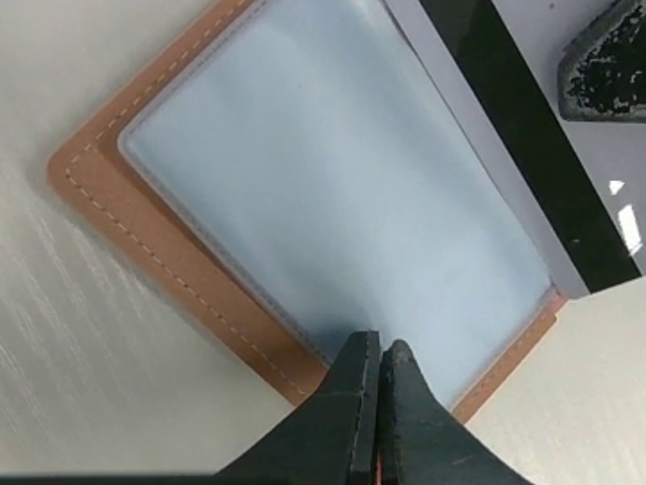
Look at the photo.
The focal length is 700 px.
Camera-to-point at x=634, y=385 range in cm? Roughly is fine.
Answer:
18
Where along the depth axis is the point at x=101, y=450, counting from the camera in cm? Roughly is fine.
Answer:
14
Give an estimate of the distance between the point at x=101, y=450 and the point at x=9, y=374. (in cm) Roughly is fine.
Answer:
2
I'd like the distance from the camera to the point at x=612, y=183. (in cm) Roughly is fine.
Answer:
15
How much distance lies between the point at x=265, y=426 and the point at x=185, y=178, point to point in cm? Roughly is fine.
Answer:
5
